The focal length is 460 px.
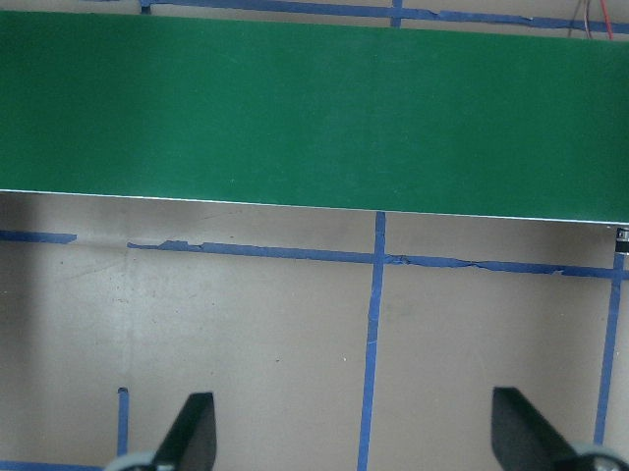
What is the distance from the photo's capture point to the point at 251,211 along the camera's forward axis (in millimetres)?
451

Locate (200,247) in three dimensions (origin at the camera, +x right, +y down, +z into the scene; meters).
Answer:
(-0.116, 0.012, 0.454)

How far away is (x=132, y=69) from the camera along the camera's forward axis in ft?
1.245

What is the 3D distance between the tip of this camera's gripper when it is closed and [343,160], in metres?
0.249

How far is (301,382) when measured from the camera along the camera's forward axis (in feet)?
1.521

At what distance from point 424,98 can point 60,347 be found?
42.5 centimetres

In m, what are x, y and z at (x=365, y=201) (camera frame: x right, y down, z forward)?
(0.040, -0.028, 0.378)

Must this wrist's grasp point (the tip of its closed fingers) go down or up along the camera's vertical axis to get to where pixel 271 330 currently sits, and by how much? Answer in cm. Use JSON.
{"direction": "down", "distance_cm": 3.8}

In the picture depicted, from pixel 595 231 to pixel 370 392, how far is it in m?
0.275

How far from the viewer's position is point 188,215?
45.2cm

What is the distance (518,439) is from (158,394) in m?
0.417

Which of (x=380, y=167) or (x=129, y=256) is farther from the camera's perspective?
(x=129, y=256)

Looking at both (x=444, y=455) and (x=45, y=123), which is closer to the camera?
(x=45, y=123)

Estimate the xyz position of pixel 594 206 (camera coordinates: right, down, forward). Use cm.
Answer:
(22.8, -2.4, 37.5)

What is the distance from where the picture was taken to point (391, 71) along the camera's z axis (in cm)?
37.5

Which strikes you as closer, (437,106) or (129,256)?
(437,106)

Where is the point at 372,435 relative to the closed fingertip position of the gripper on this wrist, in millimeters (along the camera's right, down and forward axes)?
(46, 147, 307)

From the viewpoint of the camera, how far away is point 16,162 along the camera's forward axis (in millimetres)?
380

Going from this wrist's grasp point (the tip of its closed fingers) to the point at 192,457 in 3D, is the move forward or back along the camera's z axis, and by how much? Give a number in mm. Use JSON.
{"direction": "back", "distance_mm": 40}

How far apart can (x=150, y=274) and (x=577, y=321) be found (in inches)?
16.86

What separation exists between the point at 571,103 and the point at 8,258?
0.541 meters

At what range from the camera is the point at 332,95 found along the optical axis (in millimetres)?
378

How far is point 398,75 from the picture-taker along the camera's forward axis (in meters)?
0.375

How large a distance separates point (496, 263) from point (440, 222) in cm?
6.9

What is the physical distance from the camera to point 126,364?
0.464m
